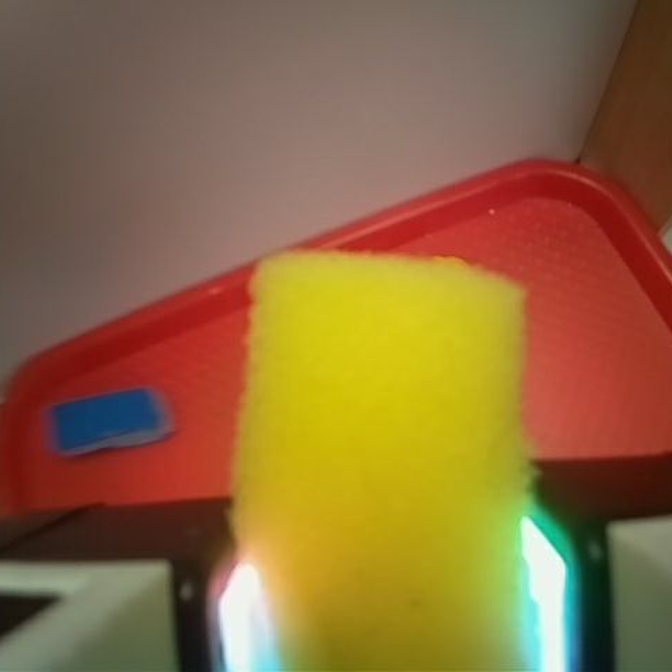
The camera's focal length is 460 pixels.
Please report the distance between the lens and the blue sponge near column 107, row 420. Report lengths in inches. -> 9.9 inches.
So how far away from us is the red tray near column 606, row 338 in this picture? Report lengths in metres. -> 0.249 metres.
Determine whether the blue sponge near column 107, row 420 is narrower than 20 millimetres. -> No.
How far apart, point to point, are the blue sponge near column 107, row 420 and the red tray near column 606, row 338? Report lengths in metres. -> 0.280 metres.
